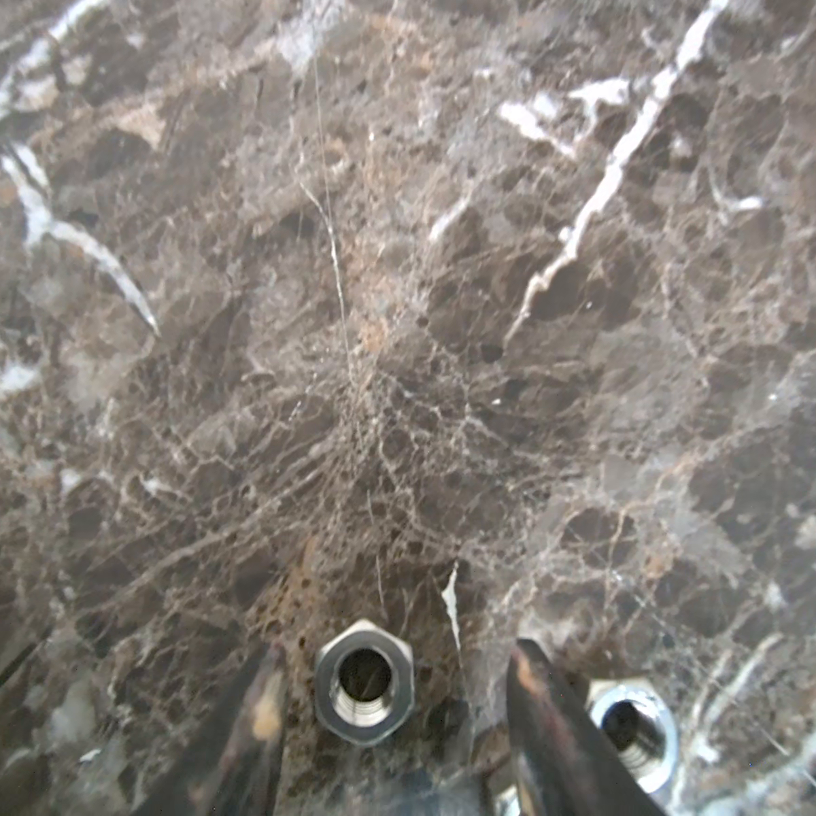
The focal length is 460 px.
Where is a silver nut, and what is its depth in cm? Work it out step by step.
Position in the image: (363, 661)
Endpoints: (314, 682), (414, 682)
Span in pixels = 414 − 314 = 100 px
Real span ≈ 2.3 cm
Depth = focal length × real span ÷ span in pixels = 460 × 2.3 ÷ 100 = 10.6 cm
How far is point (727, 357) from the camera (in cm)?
13.0
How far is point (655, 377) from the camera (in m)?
0.128
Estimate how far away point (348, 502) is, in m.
0.118
